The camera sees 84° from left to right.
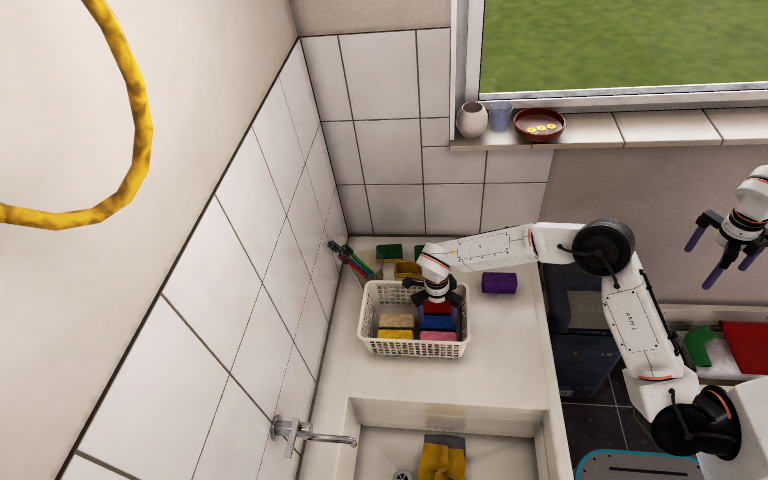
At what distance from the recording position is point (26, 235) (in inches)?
15.72

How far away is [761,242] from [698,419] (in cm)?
40.5

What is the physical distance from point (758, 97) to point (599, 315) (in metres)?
0.784

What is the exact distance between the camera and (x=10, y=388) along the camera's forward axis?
1.266 feet

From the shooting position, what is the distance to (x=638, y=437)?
69.88 inches

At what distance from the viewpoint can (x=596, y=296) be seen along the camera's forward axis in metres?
1.473

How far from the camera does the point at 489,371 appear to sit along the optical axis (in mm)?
1242

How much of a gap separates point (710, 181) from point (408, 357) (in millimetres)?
1075

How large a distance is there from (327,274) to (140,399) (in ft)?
2.798

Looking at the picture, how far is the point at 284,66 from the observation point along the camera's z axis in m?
1.005

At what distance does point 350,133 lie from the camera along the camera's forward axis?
130.9 cm

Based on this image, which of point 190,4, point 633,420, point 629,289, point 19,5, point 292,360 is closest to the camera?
point 19,5

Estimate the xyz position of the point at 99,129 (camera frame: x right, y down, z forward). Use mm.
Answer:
(-322, -125, 482)

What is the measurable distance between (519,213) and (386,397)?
763 mm

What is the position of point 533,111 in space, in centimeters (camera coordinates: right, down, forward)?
(45.9, -39.4, 130.7)

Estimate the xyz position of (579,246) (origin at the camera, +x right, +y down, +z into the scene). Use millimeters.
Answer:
(387, 13, 843)

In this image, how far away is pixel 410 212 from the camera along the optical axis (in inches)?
60.51

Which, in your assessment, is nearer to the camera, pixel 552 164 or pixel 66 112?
pixel 66 112

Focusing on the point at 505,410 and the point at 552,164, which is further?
the point at 552,164

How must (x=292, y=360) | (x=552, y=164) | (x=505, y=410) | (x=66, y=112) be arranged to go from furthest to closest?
(x=552, y=164) > (x=505, y=410) > (x=292, y=360) > (x=66, y=112)

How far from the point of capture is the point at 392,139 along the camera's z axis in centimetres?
131.0

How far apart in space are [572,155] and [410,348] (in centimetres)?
76.3

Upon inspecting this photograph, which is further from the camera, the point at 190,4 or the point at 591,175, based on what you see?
the point at 591,175
